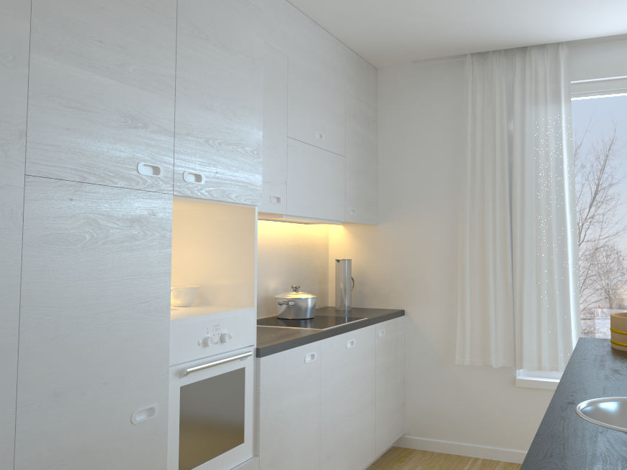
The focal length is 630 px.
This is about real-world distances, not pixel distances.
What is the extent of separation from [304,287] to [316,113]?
4.25ft

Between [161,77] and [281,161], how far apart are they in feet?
4.05

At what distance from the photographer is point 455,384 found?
434cm

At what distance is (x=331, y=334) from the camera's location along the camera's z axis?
3.36 meters

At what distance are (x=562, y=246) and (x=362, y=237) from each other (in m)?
1.38

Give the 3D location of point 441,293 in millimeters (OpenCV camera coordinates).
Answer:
(885, 400, 4394)

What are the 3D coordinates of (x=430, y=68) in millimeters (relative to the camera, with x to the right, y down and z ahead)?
(835, -1185, 4461)

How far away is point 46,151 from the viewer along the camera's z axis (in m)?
1.70

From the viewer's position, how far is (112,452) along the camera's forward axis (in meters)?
1.93

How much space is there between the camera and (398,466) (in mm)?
4083

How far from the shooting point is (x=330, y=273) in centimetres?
476

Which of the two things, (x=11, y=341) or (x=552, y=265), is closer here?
(x=11, y=341)

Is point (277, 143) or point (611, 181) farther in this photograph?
point (611, 181)

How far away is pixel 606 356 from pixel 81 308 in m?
1.94

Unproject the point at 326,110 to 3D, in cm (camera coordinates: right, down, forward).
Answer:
(8, -76, 382)

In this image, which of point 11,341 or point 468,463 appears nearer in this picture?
point 11,341

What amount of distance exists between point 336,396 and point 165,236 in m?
1.65

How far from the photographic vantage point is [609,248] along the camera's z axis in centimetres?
402

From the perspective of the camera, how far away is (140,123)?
2.03 metres

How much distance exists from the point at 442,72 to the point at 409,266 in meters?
1.39

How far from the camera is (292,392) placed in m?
2.96

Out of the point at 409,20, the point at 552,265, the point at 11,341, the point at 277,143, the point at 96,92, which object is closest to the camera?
the point at 11,341

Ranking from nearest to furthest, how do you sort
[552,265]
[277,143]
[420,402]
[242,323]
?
[242,323]
[277,143]
[552,265]
[420,402]
